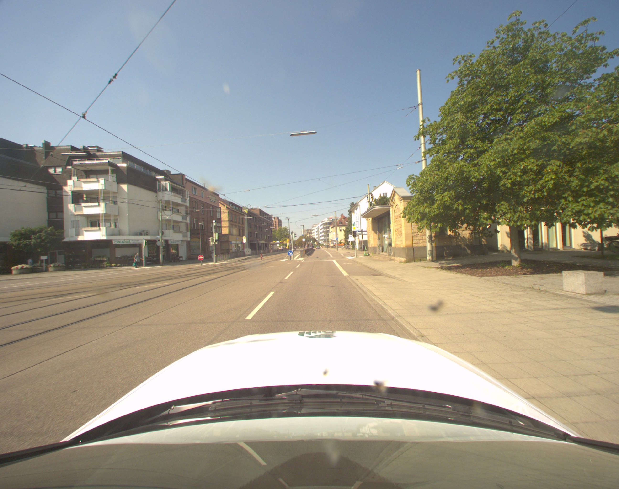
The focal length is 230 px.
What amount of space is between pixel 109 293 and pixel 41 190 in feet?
104

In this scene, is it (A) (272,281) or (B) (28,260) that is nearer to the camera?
(A) (272,281)

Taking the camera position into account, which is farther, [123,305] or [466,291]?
[123,305]

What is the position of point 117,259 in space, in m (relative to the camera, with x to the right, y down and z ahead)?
(-23.85, 2.01, 28.16)

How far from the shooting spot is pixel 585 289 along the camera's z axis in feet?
17.7

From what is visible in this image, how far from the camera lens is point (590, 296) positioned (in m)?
5.24

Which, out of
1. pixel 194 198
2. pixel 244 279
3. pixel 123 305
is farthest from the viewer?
pixel 194 198

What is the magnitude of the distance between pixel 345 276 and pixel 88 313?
9477mm

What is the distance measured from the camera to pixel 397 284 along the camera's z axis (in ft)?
27.6

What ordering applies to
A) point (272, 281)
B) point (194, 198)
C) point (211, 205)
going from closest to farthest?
point (272, 281)
point (194, 198)
point (211, 205)

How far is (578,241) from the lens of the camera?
53.6 feet

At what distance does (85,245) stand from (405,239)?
128ft

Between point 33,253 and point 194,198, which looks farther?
point 194,198

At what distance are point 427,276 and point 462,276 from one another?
131cm

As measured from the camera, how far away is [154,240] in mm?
30502

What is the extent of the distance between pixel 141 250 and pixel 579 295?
37.9m

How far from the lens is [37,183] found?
27.5 metres

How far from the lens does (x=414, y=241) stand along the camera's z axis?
1568cm

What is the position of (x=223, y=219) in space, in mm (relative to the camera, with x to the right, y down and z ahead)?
(-23436, -6117, 60336)

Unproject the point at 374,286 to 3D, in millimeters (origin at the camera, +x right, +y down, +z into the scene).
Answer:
(2116, 1514, 8127)

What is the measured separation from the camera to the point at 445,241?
15636 mm

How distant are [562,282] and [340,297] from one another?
5611mm

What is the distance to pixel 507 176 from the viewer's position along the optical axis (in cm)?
726
